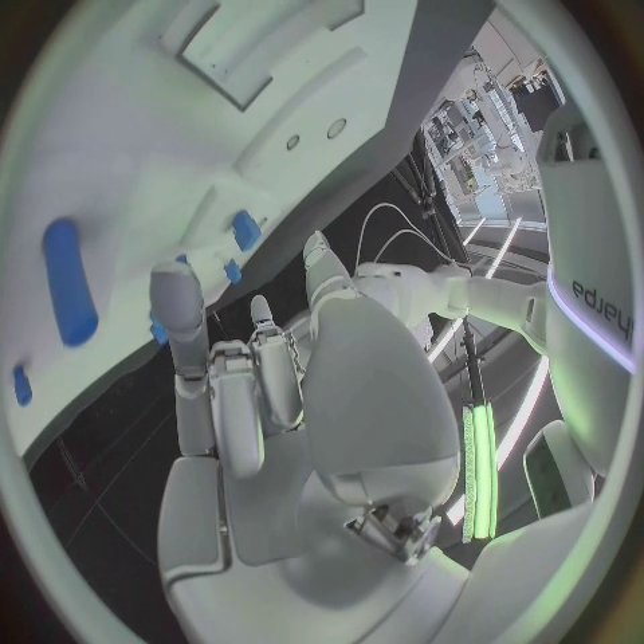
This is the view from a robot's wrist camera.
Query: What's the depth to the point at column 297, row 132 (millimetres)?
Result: 108 mm
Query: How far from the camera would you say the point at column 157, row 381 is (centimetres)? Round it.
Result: 60 cm
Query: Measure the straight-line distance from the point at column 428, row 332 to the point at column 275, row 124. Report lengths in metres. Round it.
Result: 1.46 m
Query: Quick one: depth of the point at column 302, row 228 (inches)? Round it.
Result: 17 in
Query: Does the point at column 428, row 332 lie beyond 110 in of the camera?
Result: no
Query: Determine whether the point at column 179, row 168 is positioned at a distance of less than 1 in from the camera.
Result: no
